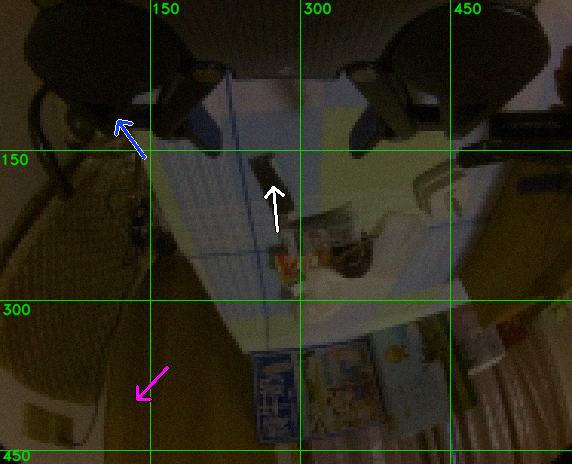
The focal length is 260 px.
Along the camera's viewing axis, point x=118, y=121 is 71 mm out.
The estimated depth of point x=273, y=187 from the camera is 253 mm.
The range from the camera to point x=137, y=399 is 551 mm.
